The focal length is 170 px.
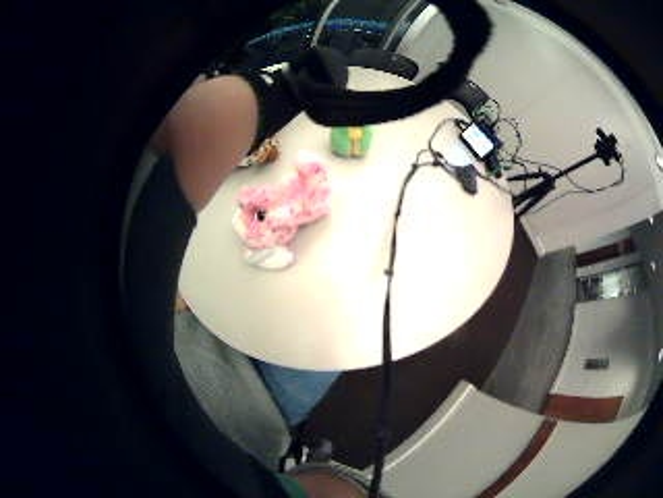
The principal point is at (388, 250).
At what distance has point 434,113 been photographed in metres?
0.496

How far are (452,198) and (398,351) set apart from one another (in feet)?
1.116

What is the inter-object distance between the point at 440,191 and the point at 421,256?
168 mm

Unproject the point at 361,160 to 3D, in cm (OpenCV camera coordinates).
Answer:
(-5.7, -19.0, 32.3)

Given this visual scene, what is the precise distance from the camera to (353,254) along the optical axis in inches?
10.45

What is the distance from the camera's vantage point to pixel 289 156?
10.75 inches

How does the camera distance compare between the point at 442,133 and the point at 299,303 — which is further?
the point at 442,133

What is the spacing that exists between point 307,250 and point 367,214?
11.7 cm

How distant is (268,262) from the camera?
0.696 ft

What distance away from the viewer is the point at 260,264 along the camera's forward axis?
8.26 inches

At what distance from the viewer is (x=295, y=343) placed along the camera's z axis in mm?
206

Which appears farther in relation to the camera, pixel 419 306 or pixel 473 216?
pixel 473 216

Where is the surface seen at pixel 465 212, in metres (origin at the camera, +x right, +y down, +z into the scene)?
(0.180, -0.090, 0.369)

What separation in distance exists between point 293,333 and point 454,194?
1.420 feet

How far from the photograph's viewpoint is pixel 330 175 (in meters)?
0.291

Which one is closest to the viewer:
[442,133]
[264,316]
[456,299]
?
[264,316]

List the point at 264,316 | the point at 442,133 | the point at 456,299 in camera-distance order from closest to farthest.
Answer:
the point at 264,316, the point at 456,299, the point at 442,133

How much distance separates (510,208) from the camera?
0.456 metres

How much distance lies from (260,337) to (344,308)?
153mm

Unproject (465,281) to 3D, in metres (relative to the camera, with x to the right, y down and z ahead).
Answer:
(0.151, 0.059, 0.312)

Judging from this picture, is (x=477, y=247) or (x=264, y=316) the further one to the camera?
(x=477, y=247)

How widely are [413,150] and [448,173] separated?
108mm

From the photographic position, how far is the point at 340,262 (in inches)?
10.12
